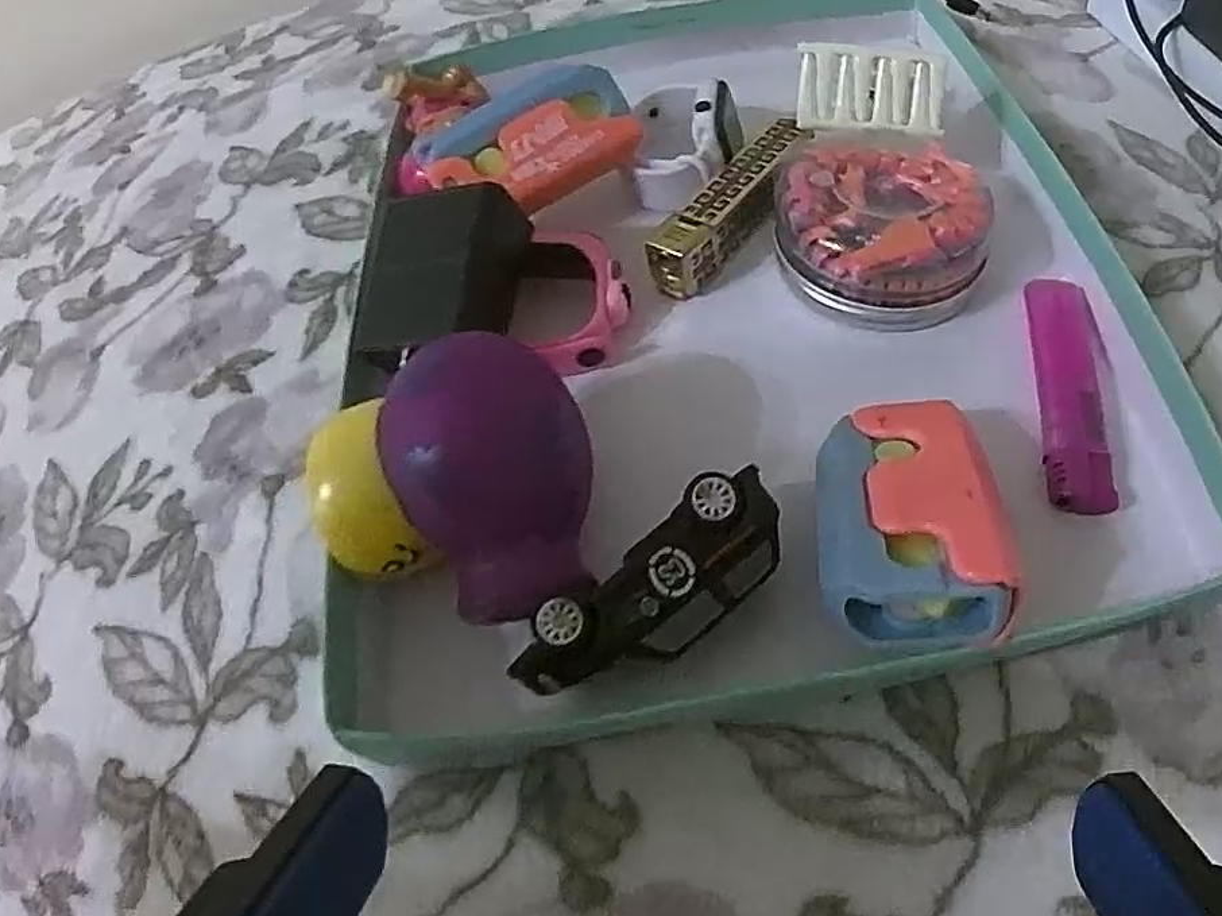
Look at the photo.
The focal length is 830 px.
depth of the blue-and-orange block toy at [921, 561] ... 16.7 centimeters
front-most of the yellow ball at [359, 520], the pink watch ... The yellow ball
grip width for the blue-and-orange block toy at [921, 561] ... 4.2 centimeters
